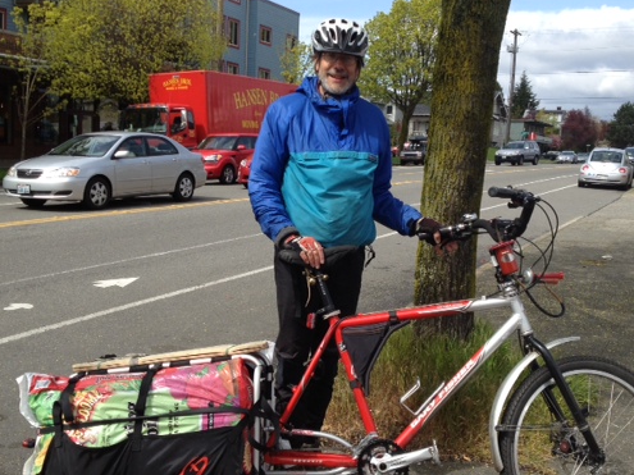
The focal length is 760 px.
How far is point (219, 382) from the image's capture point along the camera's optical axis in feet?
9.06

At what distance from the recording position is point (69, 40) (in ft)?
83.3

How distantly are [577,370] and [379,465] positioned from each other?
0.85 meters

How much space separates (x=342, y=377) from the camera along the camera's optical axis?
3.86 metres

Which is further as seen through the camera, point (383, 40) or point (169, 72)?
point (383, 40)

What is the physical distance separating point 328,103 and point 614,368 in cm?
156

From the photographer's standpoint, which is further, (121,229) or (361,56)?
(121,229)

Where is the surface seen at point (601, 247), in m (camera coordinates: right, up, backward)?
(4.10, -0.15, -10.87)

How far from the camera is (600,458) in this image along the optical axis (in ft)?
9.91

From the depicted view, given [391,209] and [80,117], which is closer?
[391,209]

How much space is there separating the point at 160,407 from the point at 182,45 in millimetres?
27125

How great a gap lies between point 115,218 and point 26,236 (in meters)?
2.51

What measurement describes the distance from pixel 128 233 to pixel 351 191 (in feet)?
29.9

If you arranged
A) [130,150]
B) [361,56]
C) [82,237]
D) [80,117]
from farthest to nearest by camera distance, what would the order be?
[80,117] > [130,150] > [82,237] > [361,56]

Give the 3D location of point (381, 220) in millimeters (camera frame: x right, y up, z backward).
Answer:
(299, 78, -3533)

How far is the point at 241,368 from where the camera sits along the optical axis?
2.82 meters

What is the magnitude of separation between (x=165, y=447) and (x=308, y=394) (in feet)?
2.78

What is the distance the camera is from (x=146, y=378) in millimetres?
2765

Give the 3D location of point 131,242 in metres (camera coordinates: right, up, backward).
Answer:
(-2.66, -0.07, -10.90)

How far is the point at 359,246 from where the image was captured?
3.27 meters

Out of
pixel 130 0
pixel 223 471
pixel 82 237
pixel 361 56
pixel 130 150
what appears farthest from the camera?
pixel 130 0

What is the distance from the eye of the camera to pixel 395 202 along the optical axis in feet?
11.5

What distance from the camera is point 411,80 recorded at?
5472 centimetres
